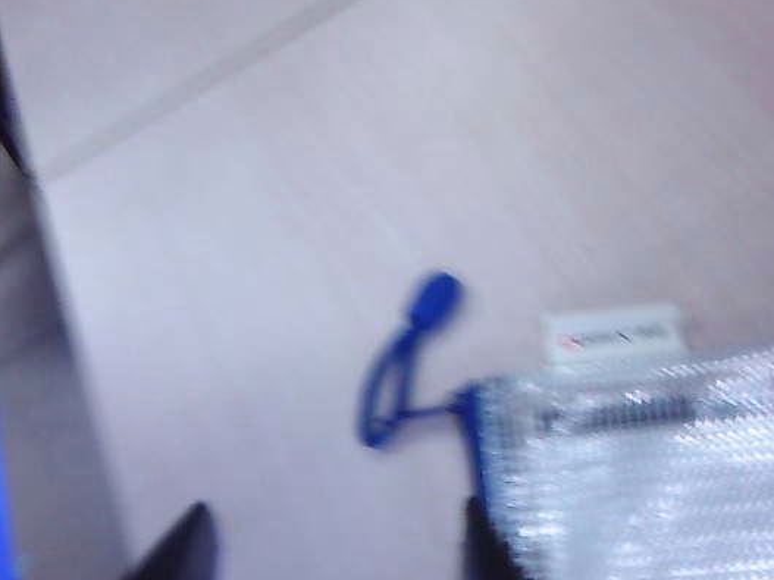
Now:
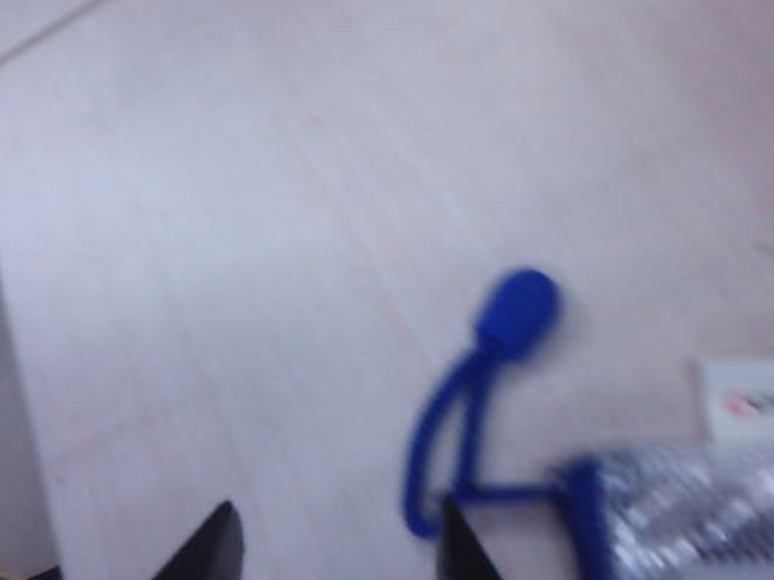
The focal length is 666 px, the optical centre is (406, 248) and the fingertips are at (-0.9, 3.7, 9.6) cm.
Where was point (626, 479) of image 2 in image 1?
[498, 391]
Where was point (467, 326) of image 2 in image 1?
[400, 312]
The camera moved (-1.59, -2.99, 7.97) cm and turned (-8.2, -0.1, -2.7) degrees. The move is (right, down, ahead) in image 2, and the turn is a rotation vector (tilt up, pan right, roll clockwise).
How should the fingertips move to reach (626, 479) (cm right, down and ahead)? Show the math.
In image 1: (498, 391)
Lens distortion: small
With the camera's turn undone = (498, 391) rotated by (8.2, 0.1, 2.7) degrees = (493, 298)
Shift in y = 298 − 479 = -181 px
Pixels from centre = 298 − 248 = 50 px
Depth = (focal length × move down − pixels from centre × move ahead) ÷ shift = (666 × (-2.99) − 50 × 7.97) ÷ (-181) = (-1991.34 − 398.5) ÷ (-181) = -2389.84 ÷ (-181) = 13.2 cm
Right of the camera = (x − centre x) × depth ÷ focal length = (626 − 406) × 13.2 ÷ 666 = 4.4 cm
Down from the camera = (y − centre y) × depth ÷ focal length = (479 − 248) × 13.2 ÷ 666 = 4.6 cm
From the fingertips = (right, down, depth) − fingertips = (4.4, 4.6, 13.2) − (-0.9, 3.7, 9.6) = (5.3, 0.9, 3.6) cm
Between the fingers? no
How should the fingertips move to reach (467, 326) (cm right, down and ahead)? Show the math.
In image 1: (400, 312)
Lens distortion: small
With the camera's turn undone = (400, 312) rotated by (8.2, 0.1, 2.7) degrees = (400, 216)
Shift in y = 216 − 326 = -110 px
Pixels from centre = 216 − 248 = -32 px
Depth = (focal length × move down − pixels from centre × move ahead) ÷ shift = (666 × (-2.99) − (-32) × 7.97) ÷ (-110) = (-1991.34 − (-255.04)) ÷ (-110) = -1736.3 ÷ (-110) = 15.8 cm
Right of the camera = (x − centre x) × depth ÷ focal length = (467 − 406) × 15.8 ÷ 666 = 1.4 cm
Down from the camera = (y − centre y) × depth ÷ focal length = (326 − 248) × 15.8 ÷ 666 = 1.9 cm
From the fingertips = (right, down, depth) − fingertips = (1.4, 1.9, 15.8) − (-0.9, 3.7, 9.6) = (2.3, -1.8, 6.2) cm
Between the fingers? no
